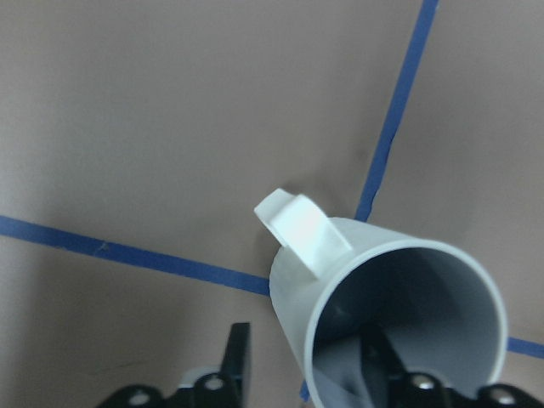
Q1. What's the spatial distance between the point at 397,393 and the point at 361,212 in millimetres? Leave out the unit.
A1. 140

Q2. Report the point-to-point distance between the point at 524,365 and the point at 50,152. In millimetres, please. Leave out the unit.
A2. 334

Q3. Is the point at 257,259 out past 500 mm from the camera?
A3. No

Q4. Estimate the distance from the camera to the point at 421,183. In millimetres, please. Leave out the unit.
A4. 248

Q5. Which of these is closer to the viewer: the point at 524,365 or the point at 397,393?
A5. point at 397,393

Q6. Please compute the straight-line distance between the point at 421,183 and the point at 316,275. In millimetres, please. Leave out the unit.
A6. 131

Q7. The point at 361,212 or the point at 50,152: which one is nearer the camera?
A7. point at 50,152

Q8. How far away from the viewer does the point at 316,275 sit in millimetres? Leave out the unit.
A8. 150

